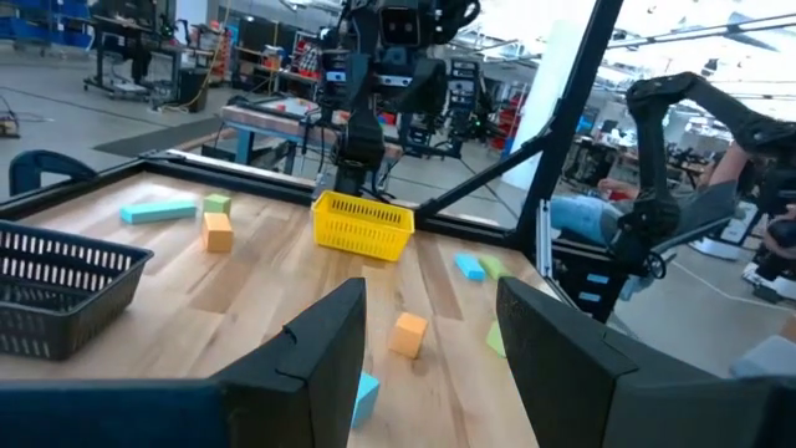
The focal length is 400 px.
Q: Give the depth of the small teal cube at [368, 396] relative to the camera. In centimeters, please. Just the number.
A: 30.9
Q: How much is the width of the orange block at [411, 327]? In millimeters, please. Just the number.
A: 31
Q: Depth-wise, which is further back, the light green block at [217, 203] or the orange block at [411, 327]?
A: light green block
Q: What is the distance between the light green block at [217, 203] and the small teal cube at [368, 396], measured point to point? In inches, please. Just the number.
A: 16.0
